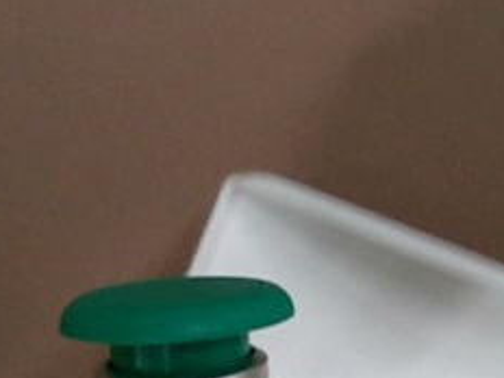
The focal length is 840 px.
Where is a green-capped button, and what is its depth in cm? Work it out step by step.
Pixel: (172, 329)
Edge pixels: (73, 338), (283, 321)
Size in the image = √((283 − 73)² + (338 − 321)²) = 211 px
True size ≈ 3.4 cm
Depth = focal length × true size / size in the image = 840 × 3.4 / 211 = 13.5 cm
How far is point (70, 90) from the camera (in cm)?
30.6
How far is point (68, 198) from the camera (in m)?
0.312
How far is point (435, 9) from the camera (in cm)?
32.1
